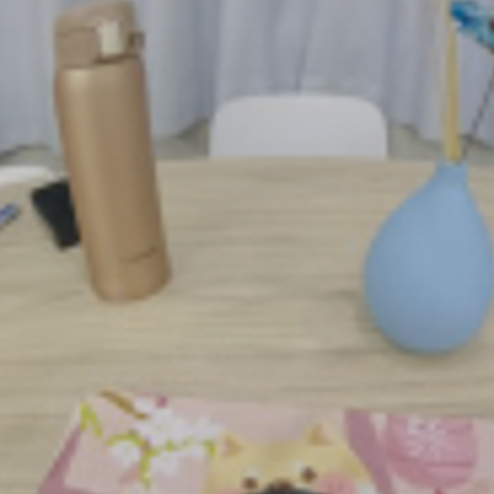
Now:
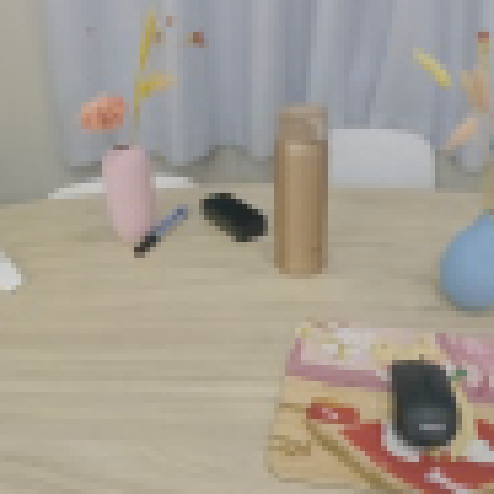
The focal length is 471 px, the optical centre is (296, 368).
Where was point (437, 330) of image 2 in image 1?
[351, 404]
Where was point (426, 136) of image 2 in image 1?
[377, 102]
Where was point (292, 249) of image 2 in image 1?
[105, 256]
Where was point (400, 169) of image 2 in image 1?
[342, 143]
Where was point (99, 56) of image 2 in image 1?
out of view
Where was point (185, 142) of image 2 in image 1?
hidden
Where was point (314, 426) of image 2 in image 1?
out of view
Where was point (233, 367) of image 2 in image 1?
out of view
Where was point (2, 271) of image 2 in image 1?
out of view
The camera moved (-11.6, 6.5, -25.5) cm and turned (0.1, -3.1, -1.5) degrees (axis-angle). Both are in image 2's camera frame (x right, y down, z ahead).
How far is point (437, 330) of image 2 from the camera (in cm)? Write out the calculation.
Same point in image 1: (351, 404)
Lens distortion: too large to triangulate
Estimated depth ≈ 52.7 cm
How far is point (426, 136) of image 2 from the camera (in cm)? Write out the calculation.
Same point in image 1: (377, 102)
Lens distortion: too large to triangulate
Estimated depth ≈ 111.6 cm
